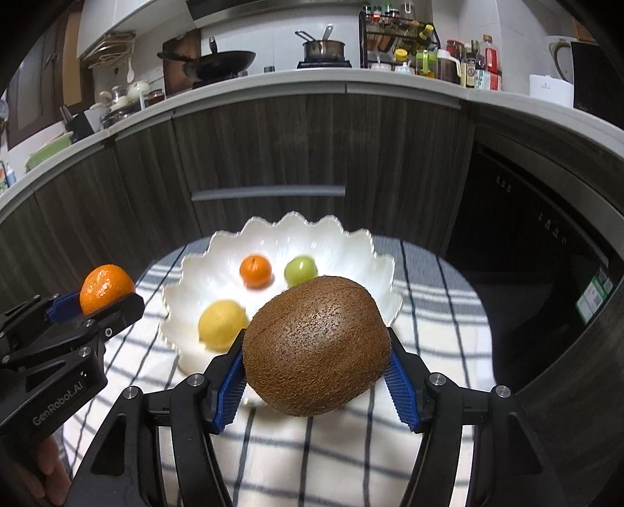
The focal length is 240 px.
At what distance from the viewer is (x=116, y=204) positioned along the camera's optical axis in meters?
0.765

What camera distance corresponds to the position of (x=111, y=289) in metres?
0.108

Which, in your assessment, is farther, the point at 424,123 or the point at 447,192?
the point at 447,192

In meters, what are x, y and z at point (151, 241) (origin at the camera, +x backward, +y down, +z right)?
(-0.993, -0.133, -0.818)

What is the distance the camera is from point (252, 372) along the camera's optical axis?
3.33 inches

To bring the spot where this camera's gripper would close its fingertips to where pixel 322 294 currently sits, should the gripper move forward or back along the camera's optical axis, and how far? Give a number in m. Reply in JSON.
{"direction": "back", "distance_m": 0.041}

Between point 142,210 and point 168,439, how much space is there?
104.5 centimetres

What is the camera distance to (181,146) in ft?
2.246

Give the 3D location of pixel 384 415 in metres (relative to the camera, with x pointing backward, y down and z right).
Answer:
(-0.206, 0.151, 0.071)

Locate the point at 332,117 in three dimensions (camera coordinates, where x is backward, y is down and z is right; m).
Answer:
(-0.608, -0.443, 0.048)

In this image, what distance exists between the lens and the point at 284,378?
7.7cm

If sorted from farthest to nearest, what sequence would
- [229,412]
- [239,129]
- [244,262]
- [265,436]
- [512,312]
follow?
[239,129] > [512,312] > [244,262] > [265,436] > [229,412]

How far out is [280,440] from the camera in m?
0.191

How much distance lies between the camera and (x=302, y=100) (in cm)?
58.0

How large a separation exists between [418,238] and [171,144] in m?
0.992

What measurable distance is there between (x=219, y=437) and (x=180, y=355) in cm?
9.5

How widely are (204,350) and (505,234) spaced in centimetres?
64.9

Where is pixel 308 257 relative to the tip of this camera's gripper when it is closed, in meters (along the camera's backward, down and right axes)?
(-0.187, -0.050, -0.011)

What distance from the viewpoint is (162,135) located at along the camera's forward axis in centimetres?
64.6

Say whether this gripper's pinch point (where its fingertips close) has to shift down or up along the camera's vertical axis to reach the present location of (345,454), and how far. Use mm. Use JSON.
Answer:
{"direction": "down", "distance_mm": 141}

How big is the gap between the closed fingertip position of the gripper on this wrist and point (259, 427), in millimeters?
156

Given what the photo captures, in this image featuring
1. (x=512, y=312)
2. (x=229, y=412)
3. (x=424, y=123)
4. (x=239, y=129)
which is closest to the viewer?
(x=229, y=412)

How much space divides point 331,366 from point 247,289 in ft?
0.943

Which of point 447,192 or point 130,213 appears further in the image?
point 130,213

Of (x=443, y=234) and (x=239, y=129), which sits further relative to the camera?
(x=443, y=234)

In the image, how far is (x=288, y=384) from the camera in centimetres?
7.7
